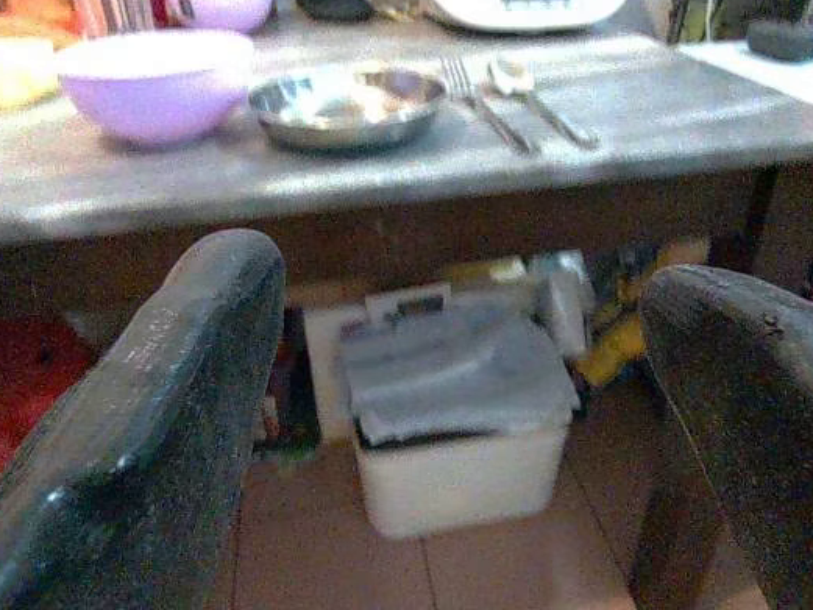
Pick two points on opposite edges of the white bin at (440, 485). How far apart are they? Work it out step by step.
True size ≈ 29.6 cm
Endpoints: (364, 493), (556, 473)
Size in pixels = √((556 − 364)² + (493 − 473)²) = 193 px
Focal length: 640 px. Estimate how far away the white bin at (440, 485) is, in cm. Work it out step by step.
Depth = focal length × true size ÷ size in pixels = 640 × 29.6 ÷ 193 = 98.2 cm
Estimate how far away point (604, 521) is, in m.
1.003
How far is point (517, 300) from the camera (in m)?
1.065
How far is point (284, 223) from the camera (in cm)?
42.9
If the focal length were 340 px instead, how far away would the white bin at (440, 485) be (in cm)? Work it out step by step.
Depth = focal length × true size ÷ size in pixels = 340 × 29.6 ÷ 193 = 52.1 cm
